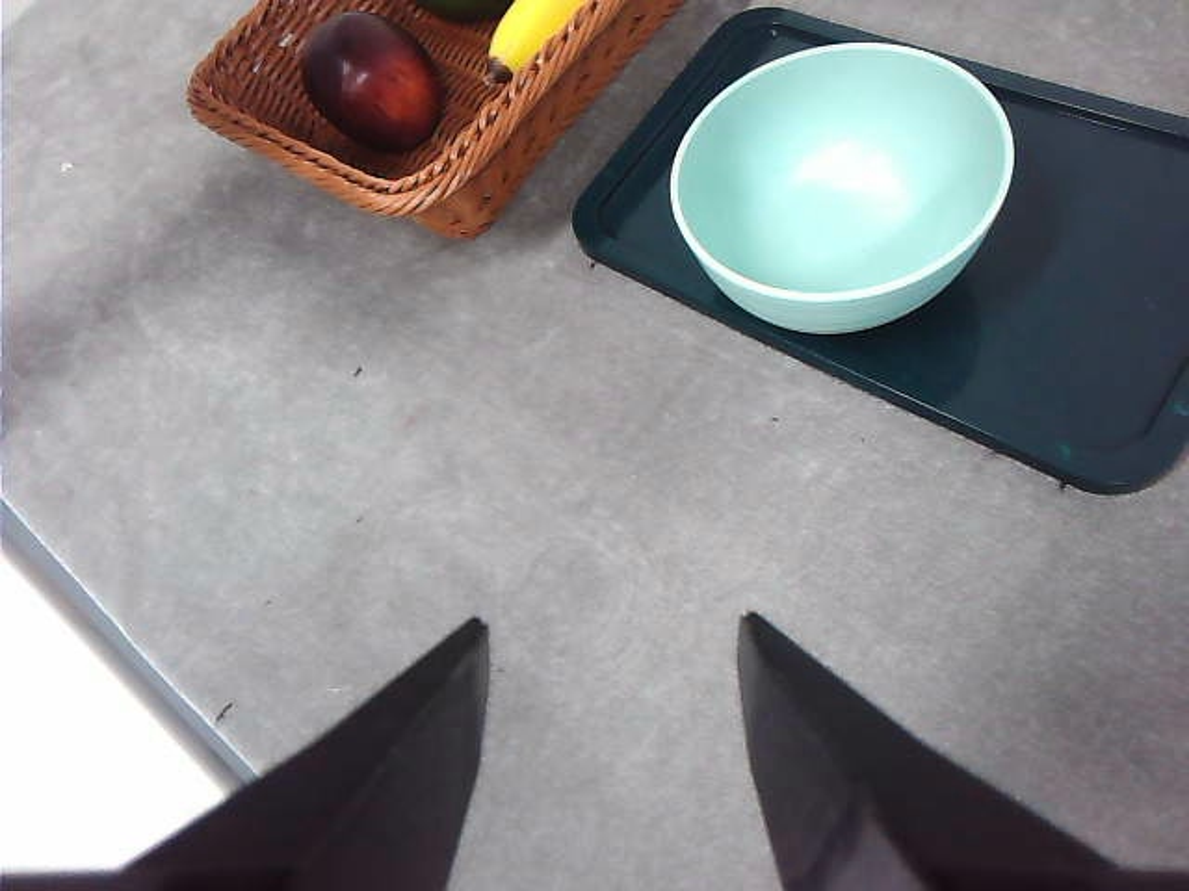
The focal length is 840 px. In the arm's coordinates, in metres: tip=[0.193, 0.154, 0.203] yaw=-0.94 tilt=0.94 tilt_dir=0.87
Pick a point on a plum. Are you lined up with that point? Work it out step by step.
Plum: at (372, 78)
Going straight down, the gripper lands at: (774, 804)
Error right in the picture ≈ -0.150 m
Error up in the picture ≈ 0.312 m
Picture right, in the arm's axes = (cos(yaw), sin(yaw)) = (cos(-0.94), sin(-0.94)) = (0.590, -0.808)
Picture up, in the arm's axes = (-sin(yaw), cos(yaw)) = (0.808, 0.590)
Move = error right × picture right + error up × picture up = -0.150 × (0.590, -0.808) + 0.312 × (0.808, 0.590) = (0.164, 0.305) m
Target = tip + move = (0.193, 0.154) + (0.164, 0.305) = (0.357, 0.459) m
Length of the move = √(0.164² + 0.305²) = 0.346 m
Lined up (within 0.02 m)? 0.346 ≥ 0.02, so no
